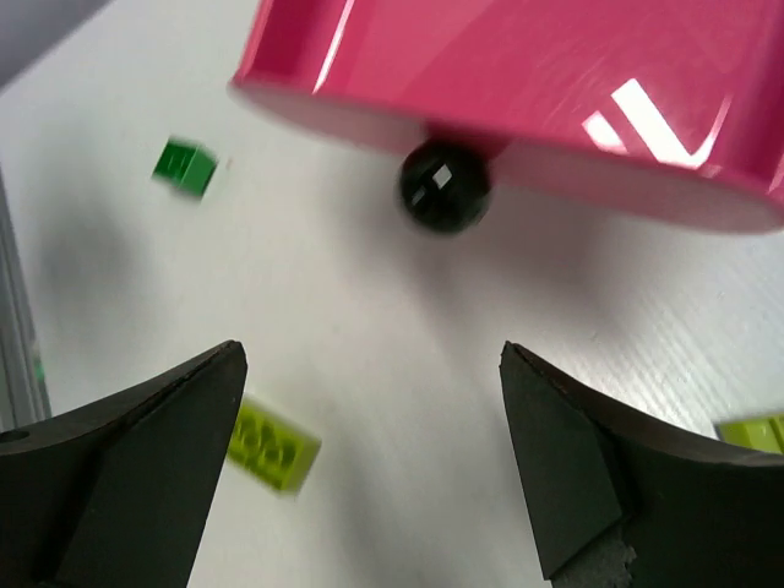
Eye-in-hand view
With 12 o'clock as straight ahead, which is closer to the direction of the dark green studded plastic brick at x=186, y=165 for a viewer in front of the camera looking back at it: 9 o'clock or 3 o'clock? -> 3 o'clock
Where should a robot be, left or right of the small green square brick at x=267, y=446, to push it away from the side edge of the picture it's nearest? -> Left
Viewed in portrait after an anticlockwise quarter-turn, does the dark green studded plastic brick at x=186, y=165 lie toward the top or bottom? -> Bottom
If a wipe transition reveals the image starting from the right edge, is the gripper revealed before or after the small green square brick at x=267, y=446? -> Before
